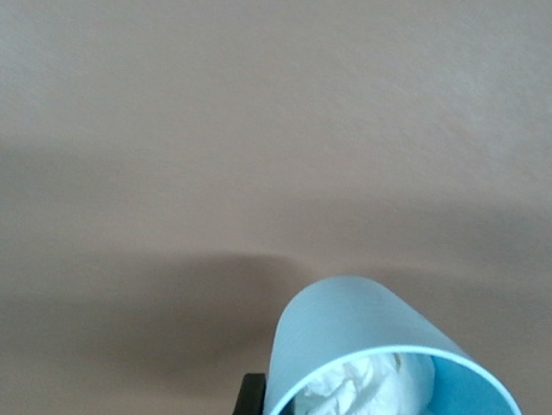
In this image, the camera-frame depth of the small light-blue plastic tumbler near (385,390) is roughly 17.9 centimeters.
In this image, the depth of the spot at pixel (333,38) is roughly 23.3 centimeters.
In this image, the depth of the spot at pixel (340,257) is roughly 25.0 centimeters.
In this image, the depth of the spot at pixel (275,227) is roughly 24.5 centimeters.
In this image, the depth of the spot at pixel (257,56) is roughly 23.1 centimeters.
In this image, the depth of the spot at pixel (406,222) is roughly 25.0 centimeters.
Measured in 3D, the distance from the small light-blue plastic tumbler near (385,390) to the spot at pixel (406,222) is 10.0 centimeters.
